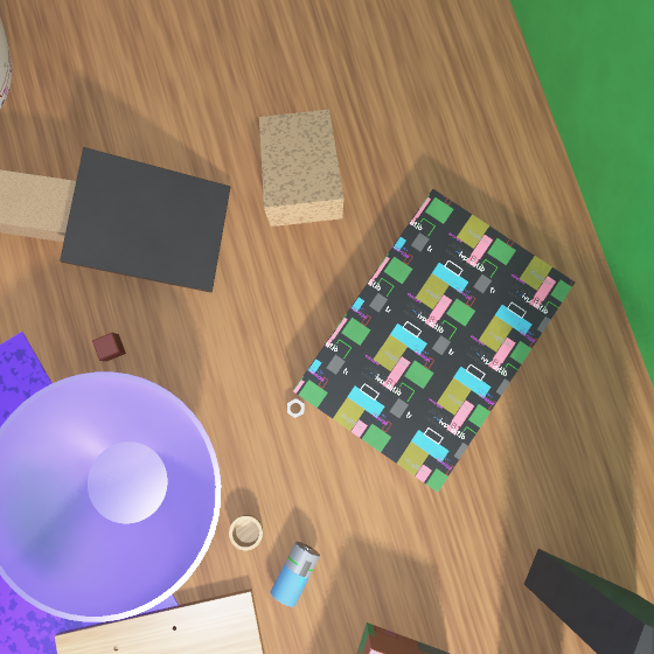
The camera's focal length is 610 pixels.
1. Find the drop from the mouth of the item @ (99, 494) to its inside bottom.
0.072m
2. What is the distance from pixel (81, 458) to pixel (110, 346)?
0.109m
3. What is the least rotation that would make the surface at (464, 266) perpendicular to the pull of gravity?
0 degrees
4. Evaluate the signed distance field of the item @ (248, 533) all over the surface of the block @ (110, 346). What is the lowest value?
0.191m
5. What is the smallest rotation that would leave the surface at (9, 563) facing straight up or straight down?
66 degrees
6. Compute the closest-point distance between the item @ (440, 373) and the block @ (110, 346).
0.169m
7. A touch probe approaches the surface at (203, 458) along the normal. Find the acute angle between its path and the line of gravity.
57 degrees
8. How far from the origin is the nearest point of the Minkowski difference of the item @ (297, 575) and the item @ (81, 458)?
0.085m
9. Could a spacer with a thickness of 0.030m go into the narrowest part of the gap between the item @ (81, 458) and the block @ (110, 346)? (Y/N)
Y
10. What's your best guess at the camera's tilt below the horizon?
83 degrees
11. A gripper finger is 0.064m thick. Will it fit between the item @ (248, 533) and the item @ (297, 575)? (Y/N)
N
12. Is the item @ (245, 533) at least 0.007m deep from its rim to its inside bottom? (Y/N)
Y
